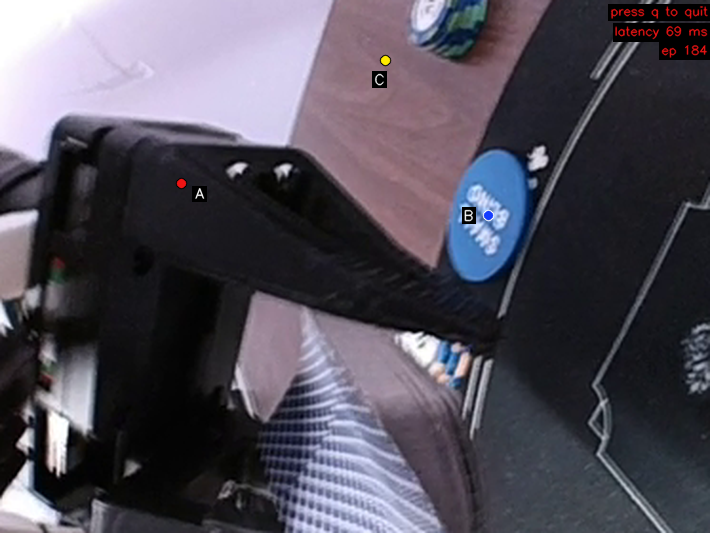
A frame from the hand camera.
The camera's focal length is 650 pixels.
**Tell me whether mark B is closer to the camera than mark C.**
Yes.

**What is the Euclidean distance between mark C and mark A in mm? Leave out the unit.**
266

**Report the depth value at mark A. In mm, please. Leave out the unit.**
122

